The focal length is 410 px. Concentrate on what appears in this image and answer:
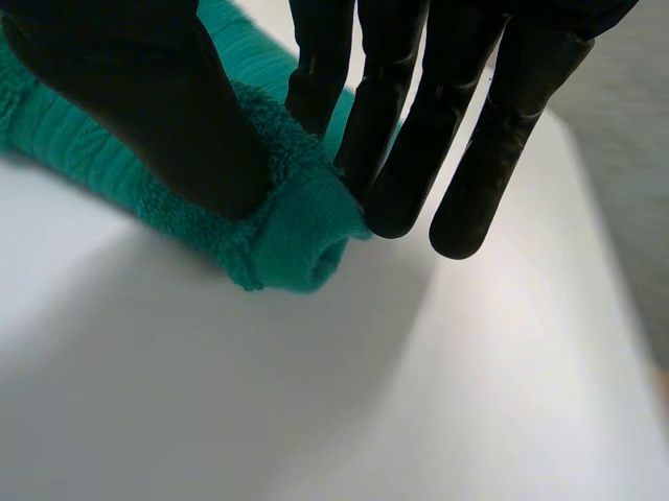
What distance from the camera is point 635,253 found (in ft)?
2.20

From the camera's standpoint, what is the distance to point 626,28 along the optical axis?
0.52 metres

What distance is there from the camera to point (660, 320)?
717mm

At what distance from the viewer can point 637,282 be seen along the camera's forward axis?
696 mm

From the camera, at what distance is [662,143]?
0.58 meters

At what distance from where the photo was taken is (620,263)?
0.69 metres

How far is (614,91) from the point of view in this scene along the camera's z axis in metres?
0.56

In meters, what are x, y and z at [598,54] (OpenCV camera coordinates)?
(0.359, -0.259, 0.547)

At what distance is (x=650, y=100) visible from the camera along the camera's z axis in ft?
1.82

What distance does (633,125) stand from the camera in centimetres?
57.7
